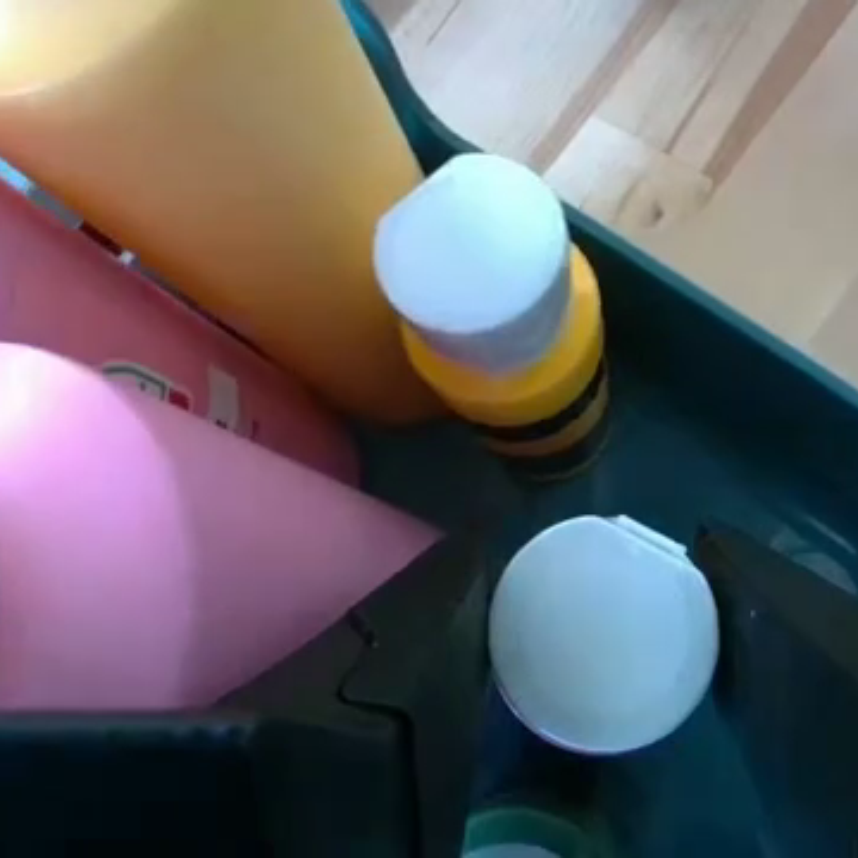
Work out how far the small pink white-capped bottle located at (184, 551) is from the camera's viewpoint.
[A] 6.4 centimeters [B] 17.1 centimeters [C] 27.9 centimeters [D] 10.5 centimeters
[A]
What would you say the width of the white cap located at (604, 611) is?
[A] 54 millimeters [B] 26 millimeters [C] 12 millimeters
[B]
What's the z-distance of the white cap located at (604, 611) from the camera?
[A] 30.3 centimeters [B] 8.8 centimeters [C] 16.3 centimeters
[B]
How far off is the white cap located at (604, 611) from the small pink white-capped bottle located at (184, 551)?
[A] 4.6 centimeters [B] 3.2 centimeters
[A]
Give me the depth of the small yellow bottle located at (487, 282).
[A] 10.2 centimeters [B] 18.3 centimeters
[A]
